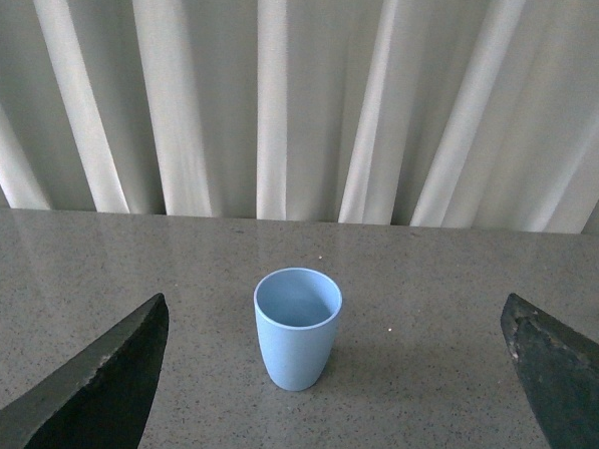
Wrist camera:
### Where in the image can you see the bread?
Not in this picture

